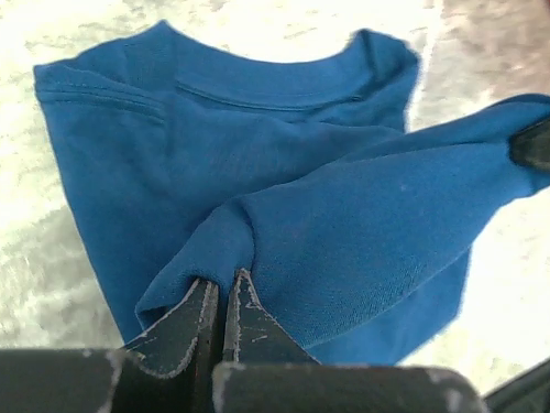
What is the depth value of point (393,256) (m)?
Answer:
0.166 metres.
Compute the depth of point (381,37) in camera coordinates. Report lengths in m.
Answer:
0.281 metres.
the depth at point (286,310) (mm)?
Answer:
150 millimetres.
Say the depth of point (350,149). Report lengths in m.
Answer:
0.256 metres.
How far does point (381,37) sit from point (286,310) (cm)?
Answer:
20.3 centimetres.
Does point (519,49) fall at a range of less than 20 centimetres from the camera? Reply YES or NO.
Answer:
NO.
